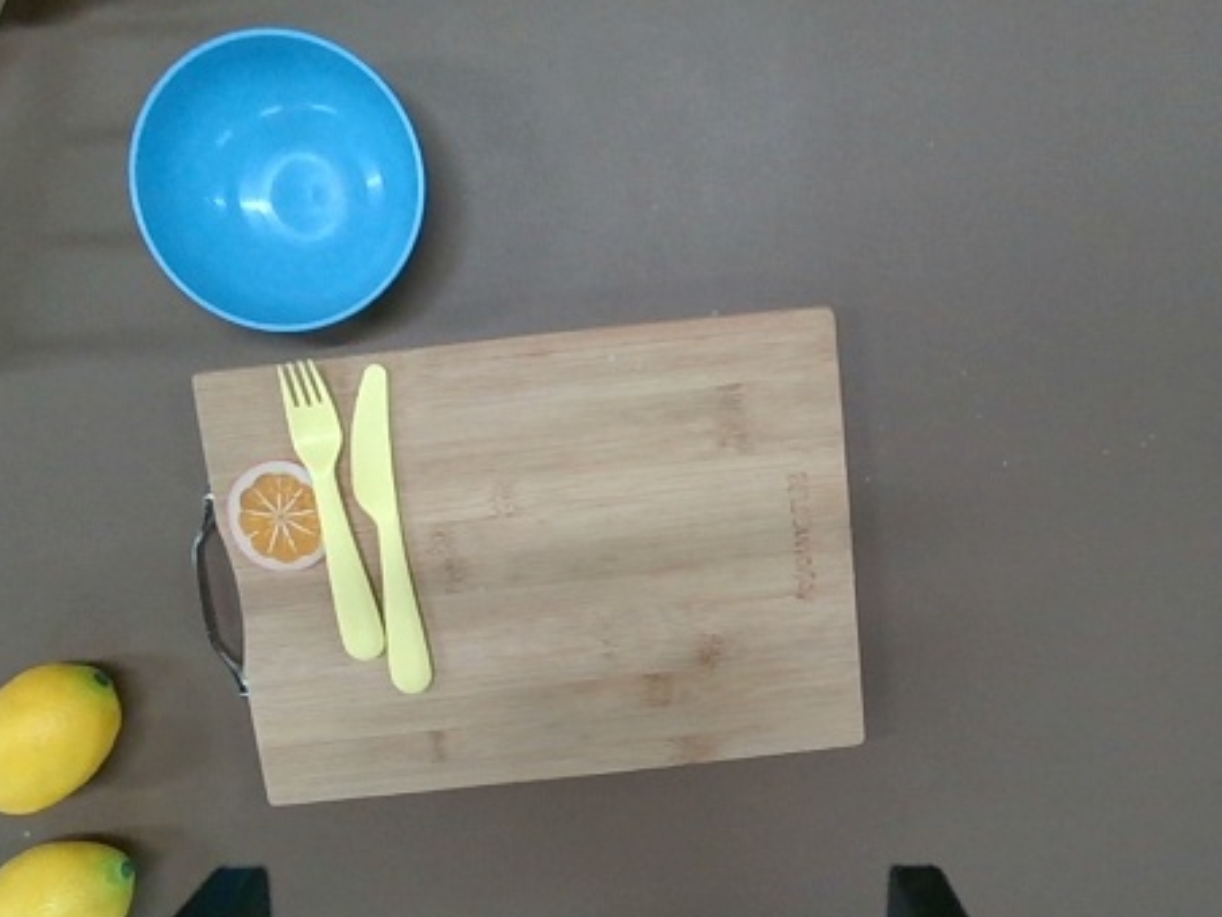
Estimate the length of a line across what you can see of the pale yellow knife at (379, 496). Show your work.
Actual size ≈ 16.8 cm
Edge pixels: (361, 375), (410, 692)
Size in pixels = √((410 − 361)² + (692 − 375)²) = 321 px
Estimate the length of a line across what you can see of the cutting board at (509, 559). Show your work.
Actual size ≈ 32.2 cm
Edge pixels: (239, 587), (848, 526)
Size in pixels = √((848 − 239)² + (587 − 526)²) = 612 px
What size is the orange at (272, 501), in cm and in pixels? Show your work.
Actual size ≈ 5.6 cm
Edge pixels: (268, 461), (280, 569)
Size in pixels = √((280 − 268)² + (569 − 461)²) = 109 px
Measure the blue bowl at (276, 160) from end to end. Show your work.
Actual size ≈ 13.5 cm
Edge pixels: (277, 31), (277, 330)
Size in pixels = 330 − 31 = 299 px
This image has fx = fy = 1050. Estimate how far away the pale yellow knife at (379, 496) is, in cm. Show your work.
Depth = focal length × actual size ÷ size in pixels = 1050 × 16.8 ÷ 321 = 55.0 cm
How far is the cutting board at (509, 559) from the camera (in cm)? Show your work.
Depth = focal length × actual size ÷ size in pixels = 1050 × 32.2 ÷ 612 = 55.2 cm
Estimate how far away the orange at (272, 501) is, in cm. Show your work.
Depth = focal length × actual size ÷ size in pixels = 1050 × 5.6 ÷ 109 = 53.9 cm
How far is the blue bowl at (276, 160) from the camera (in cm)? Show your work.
Depth = focal length × actual size ÷ size in pixels = 1050 × 13.5 ÷ 299 = 47.4 cm
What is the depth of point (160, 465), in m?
0.549
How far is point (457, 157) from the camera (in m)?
0.529
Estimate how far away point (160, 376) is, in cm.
54.2
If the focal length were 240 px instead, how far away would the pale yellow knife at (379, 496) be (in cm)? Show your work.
Depth = focal length × actual size ÷ size in pixels = 240 × 16.8 ÷ 321 = 12.6 cm
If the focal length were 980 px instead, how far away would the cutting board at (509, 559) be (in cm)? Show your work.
Depth = focal length × actual size ÷ size in pixels = 980 × 32.2 ÷ 612 = 51.6 cm
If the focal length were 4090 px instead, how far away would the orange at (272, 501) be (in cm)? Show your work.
Depth = focal length × actual size ÷ size in pixels = 4090 × 5.6 ÷ 109 = 210.1 cm
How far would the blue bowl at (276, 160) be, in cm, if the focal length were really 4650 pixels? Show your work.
Depth = focal length × actual size ÷ size in pixels = 4650 × 13.5 ÷ 299 = 209.9 cm
